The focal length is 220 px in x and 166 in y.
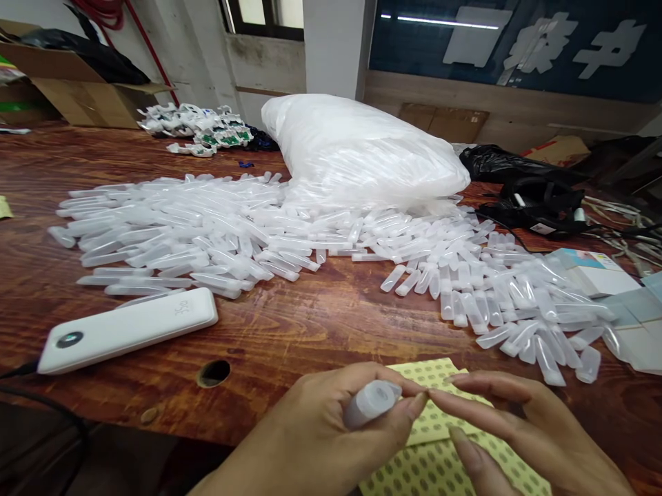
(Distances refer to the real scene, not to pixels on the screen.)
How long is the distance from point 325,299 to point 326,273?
0.202ft

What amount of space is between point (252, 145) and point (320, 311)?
2.842 feet

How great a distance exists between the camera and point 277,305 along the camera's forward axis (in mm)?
326

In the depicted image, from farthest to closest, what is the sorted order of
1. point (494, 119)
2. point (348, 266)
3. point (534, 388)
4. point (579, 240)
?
point (494, 119)
point (579, 240)
point (348, 266)
point (534, 388)

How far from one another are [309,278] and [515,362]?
12.71 inches

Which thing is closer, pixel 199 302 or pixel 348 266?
pixel 199 302

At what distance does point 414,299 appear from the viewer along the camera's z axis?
1.102 ft

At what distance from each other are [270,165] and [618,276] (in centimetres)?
91.1

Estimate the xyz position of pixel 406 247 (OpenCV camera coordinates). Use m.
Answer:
(0.143, -0.001, 0.393)

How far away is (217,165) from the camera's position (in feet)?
2.35

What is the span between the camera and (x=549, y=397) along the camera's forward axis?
120 mm

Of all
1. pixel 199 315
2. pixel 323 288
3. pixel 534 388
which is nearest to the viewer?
pixel 534 388

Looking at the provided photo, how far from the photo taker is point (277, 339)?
0.939ft

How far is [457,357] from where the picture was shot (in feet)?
0.87

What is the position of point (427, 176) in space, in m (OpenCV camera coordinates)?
(0.179, -0.174, 0.381)

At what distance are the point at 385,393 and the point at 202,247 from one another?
1.204ft

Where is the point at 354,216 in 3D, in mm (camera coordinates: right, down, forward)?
(48, -83, 426)

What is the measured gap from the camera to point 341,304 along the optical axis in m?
0.33

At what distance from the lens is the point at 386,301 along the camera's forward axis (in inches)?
13.08

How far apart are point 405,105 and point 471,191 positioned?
4.810 feet

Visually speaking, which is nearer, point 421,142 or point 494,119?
point 421,142

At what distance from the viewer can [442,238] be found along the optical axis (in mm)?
413
